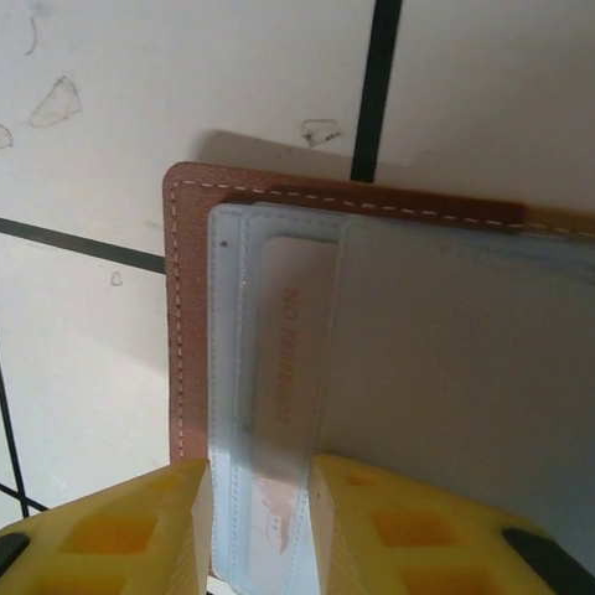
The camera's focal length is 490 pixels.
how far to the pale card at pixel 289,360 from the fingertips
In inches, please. 1.0
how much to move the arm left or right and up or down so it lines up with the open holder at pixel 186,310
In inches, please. left by 0.6, up by 1.1
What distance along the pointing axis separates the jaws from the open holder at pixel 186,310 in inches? 0.6
